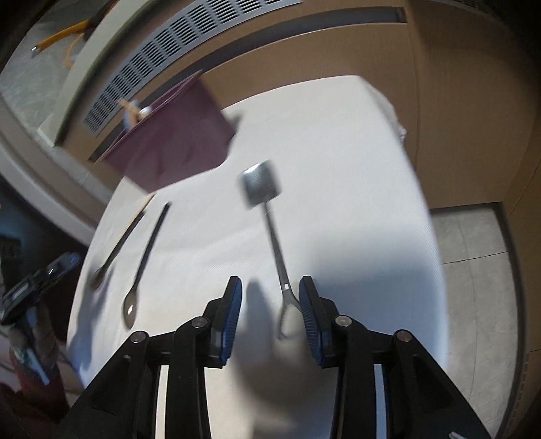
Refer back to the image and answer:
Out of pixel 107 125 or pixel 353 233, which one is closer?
pixel 353 233

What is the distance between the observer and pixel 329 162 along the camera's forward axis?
16.5cm

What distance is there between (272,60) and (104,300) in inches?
17.35

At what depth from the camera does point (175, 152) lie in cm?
21.7

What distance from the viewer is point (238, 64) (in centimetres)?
25.7

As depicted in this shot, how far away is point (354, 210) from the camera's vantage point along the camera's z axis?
0.441 feet

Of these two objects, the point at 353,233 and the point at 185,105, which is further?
the point at 185,105

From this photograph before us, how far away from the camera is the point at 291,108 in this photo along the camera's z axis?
238 millimetres

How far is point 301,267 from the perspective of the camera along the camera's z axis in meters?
0.13

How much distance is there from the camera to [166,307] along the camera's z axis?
16.2 cm

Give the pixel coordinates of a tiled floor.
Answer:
(473,269)

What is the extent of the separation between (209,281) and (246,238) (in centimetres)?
4.5

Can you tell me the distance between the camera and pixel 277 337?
114 mm

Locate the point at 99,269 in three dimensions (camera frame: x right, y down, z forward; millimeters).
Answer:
(-278, 67, 254)

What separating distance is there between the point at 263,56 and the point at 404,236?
31.7 centimetres

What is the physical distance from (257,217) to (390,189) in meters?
0.10

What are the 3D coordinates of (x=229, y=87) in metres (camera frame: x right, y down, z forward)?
(-0.070, -0.247, 0.299)

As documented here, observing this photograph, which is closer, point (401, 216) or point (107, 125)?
point (401, 216)

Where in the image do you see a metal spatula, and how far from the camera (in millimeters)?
(261, 183), 185 millimeters
